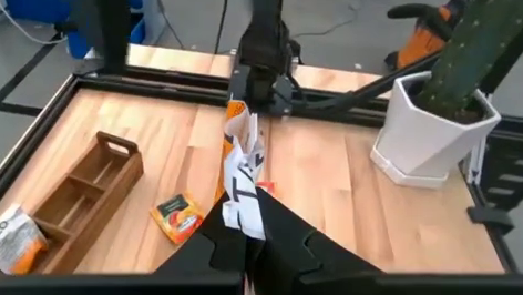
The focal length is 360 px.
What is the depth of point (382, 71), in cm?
235.6
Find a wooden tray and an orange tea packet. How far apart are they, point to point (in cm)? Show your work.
Wooden tray: at (71, 216), depth ≈ 51.0 cm
Orange tea packet: at (177, 215), depth ≈ 52.2 cm
Offset in the image plane ≈ 15.1 cm
Depth offset = 52.2 - 51.0 = 1.2 cm
Total distance = √(offset in the image plane² + depth offset²) = √(15.1² + 1.2²) = 15.1 cm
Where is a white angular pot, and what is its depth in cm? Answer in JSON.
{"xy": [423, 143], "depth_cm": 52.1}
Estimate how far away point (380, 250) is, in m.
0.498
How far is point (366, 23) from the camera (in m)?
2.831
